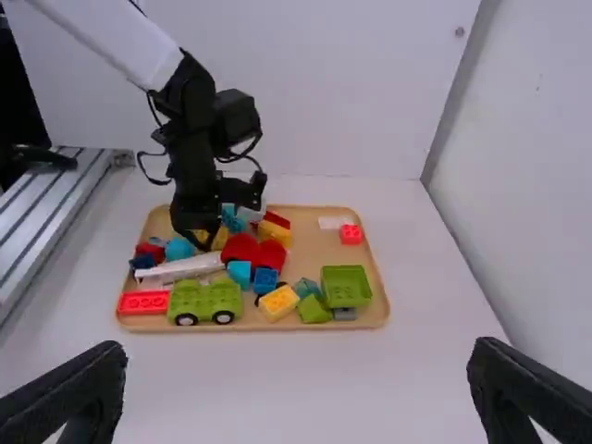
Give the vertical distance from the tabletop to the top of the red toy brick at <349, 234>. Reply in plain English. Measured up from the tabletop, the highest point of the red toy brick at <349, 234> is at 2.5 cm.
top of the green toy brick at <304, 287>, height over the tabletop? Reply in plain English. Measured up from the tabletop, the highest point of the green toy brick at <304, 287> is at 2.5 cm.
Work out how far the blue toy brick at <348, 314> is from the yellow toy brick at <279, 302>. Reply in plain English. The distance of the blue toy brick at <348, 314> from the yellow toy brick at <279, 302> is about 9.7 cm.
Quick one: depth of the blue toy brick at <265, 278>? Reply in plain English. The image puts the blue toy brick at <265, 278> at a depth of 52.4 cm.
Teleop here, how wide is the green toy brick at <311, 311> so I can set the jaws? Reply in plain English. The green toy brick at <311, 311> has a width of 4.3 cm.
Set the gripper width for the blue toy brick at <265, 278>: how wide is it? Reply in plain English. The estimated width of the blue toy brick at <265, 278> is 3.3 cm.
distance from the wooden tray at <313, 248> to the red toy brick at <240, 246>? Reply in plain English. The real-world distance between the wooden tray at <313, 248> and the red toy brick at <240, 246> is approximately 12.5 cm.
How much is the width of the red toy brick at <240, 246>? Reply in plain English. The red toy brick at <240, 246> is roughly 5.4 cm across.
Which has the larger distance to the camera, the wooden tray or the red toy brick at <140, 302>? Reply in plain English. Measured from the camera, the farther of the wooden tray and the red toy brick at <140, 302> is the wooden tray.
